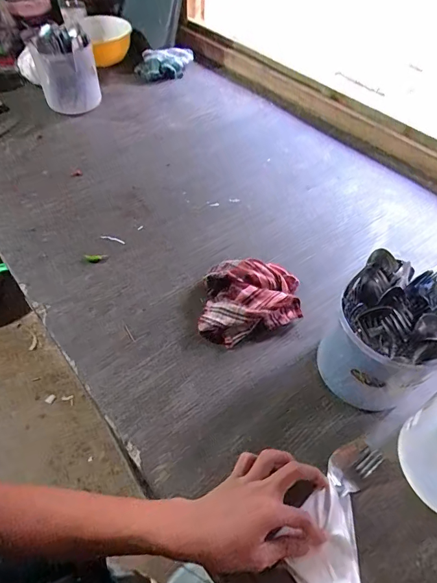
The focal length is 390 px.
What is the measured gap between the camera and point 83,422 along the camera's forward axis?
1.466 m

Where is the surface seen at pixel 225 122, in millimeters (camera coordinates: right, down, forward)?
(17, -422, 968)

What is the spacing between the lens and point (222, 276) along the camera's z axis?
61.5 cm

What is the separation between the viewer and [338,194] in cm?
80.1

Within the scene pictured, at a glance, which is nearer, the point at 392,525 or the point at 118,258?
the point at 392,525

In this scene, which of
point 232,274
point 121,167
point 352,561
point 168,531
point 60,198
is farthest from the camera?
point 121,167

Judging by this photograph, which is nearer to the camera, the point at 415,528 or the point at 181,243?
the point at 415,528

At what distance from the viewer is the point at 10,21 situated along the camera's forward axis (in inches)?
40.71

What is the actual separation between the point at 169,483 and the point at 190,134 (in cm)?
76.5

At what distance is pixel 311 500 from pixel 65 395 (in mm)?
1326

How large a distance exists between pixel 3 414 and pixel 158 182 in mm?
1226

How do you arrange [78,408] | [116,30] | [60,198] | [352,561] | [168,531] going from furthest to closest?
1. [78,408]
2. [116,30]
3. [60,198]
4. [352,561]
5. [168,531]

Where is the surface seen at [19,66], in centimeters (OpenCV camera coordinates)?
(-50.6, -57.3, 98.7)

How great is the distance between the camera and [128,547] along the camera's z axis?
0.371 meters

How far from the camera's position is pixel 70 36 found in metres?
0.885

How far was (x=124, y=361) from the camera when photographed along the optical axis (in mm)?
559

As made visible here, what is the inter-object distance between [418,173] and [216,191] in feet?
1.458

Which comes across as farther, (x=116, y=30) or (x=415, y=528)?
(x=116, y=30)

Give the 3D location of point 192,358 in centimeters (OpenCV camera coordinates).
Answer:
(-3.8, 9.6, 55.5)

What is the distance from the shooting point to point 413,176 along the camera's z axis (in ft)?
2.781

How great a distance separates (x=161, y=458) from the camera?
0.479m

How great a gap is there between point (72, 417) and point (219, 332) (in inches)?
45.42

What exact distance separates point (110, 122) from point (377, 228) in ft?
2.252
